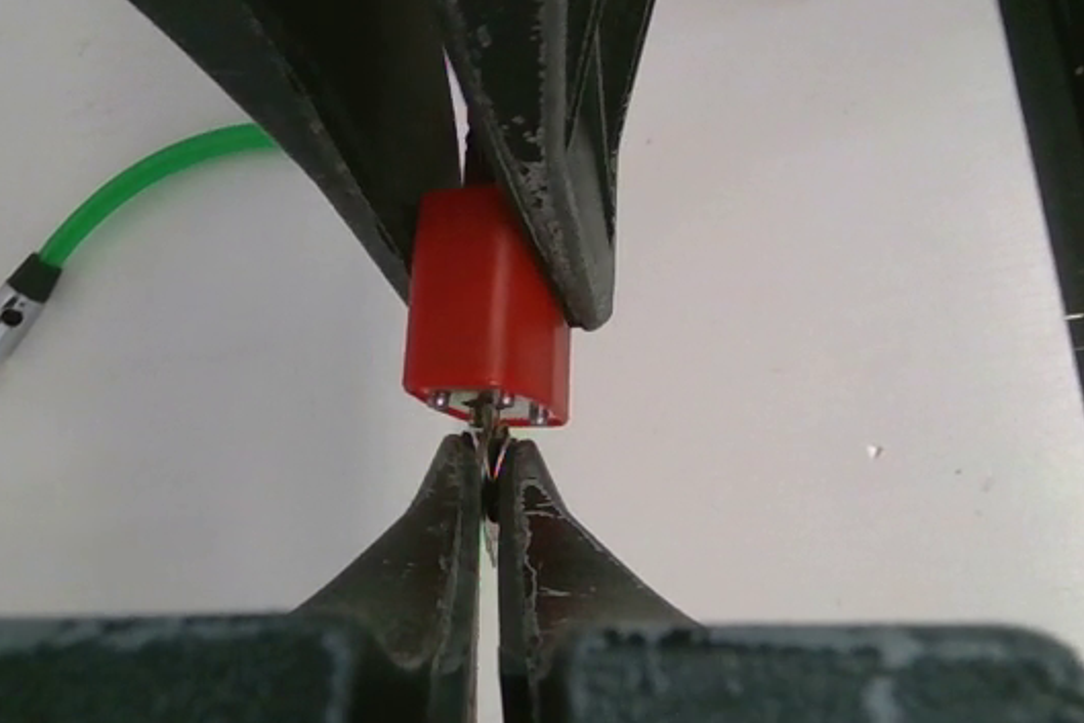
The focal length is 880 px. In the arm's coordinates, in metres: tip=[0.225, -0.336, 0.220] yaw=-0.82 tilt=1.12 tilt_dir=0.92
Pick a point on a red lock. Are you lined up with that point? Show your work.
Red lock: pixel (488, 332)
Spot straight below the gripper: (674, 507)
Error right in the image ≈ 0.009 m, ignoring height (the point only appears left of the landing spot because of the viewpoint)
Error up in the image ≈ 0.014 m
Image right, in the arm's axes = (cos(yaw), sin(yaw)) = (cos(-0.82), sin(-0.82)) = (0.682, -0.731)
Image up, in the arm's axes = (-sin(yaw), cos(yaw)) = (0.731, 0.682)
Move = error right * image right + error up * image up = 0.009 * (0.682, -0.731) + 0.014 * (0.731, 0.682) = (0.016, 0.003) m
Goal = tip + move = (0.225, -0.336) + (0.016, 0.003) = (0.241, -0.333) m
Distance to move = sqrt(0.016^2 + 0.003^2) = 0.016 m
Lined up (within 0.02 m)? 0.016 < 0.02, so yes
